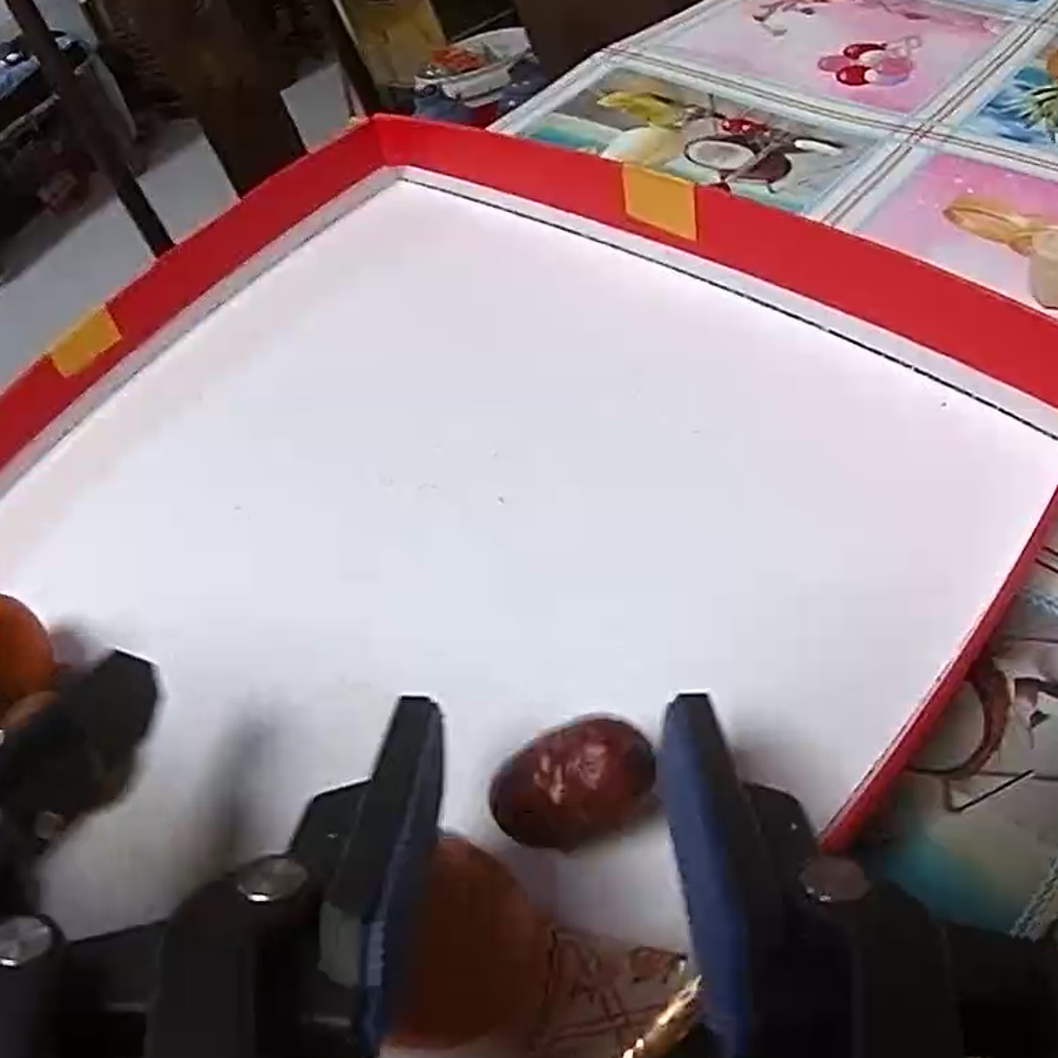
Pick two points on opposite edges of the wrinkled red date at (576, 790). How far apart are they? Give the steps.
True size ≈ 1.9 cm
Opposite edges: (551, 729), (596, 839)
Size in the image = √((596 - 551)² + (839 - 729)²) = 119 px
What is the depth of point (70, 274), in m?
2.67
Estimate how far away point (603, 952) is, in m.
0.12
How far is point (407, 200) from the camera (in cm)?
28.7
